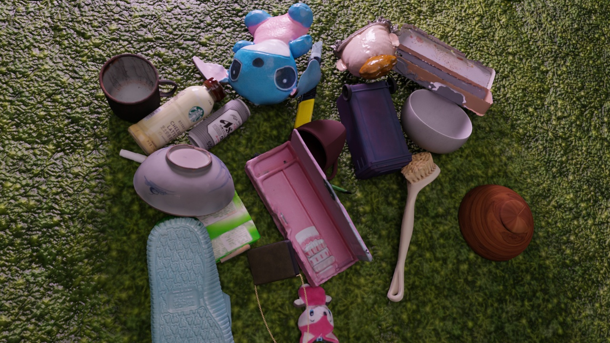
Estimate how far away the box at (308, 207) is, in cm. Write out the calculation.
Edges: (271, 149), (342, 272)
Real size across the view ≈ 22.1 cm
Apparent size = sqrt((342 - 271)^2 + (272 - 149)^2) = 142 px
Focal length ≈ 440 px
Distance from the camera = focal length * real size / apparent size = 440 * 22.1 / 142 = 68.5 cm
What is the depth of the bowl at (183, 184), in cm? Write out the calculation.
Edges: (132, 181), (233, 182)
Real size across the view ≈ 15.1 cm
Apparent size = sqrt((233 - 132)^2 + (182 - 181)^2) = 101 px
Distance from the camera = focal length * real size / apparent size = 440 * 15.1 / 101 = 65.8 cm
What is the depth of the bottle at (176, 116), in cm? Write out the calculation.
Edges: (136, 143), (221, 84)
Real size across the view ≈ 16.7 cm
Apparent size = sqrt((221 - 136)^2 + (143 - 84)^2) = 103 px
Distance from the camera = focal length * real size / apparent size = 440 * 16.7 / 103 = 71.3 cm
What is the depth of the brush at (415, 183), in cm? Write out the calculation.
Edges: (429, 153), (387, 296)
Real size across the view ≈ 26.3 cm
Apparent size = sqrt((429 - 387)^2 + (296 - 153)^2) = 149 px
Distance from the camera = focal length * real size / apparent size = 440 * 26.3 / 149 = 77.7 cm
